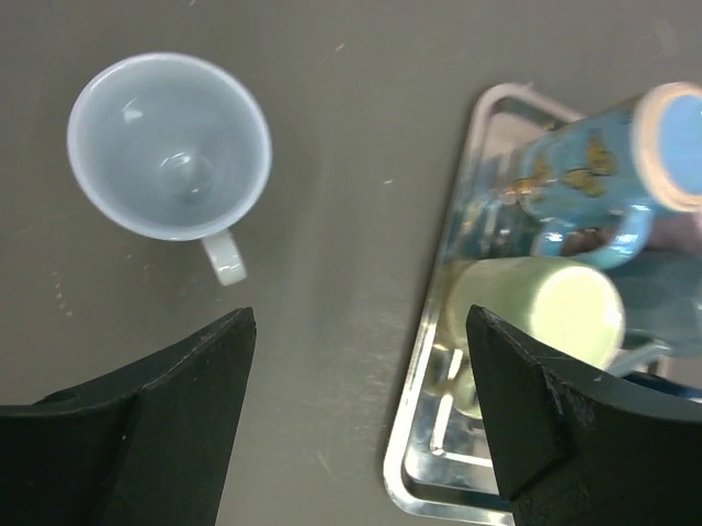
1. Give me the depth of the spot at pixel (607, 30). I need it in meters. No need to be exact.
Approximately 0.40 m
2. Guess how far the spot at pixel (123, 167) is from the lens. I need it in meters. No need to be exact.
Approximately 0.20 m
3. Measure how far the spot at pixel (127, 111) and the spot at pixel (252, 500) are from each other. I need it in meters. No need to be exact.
Approximately 0.26 m
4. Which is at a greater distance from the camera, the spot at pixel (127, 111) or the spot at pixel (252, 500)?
The spot at pixel (252, 500)
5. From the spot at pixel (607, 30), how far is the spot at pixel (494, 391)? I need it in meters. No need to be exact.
Approximately 0.42 m
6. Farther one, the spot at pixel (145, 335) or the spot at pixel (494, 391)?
The spot at pixel (145, 335)
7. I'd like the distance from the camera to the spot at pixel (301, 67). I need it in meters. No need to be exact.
Approximately 0.31 m
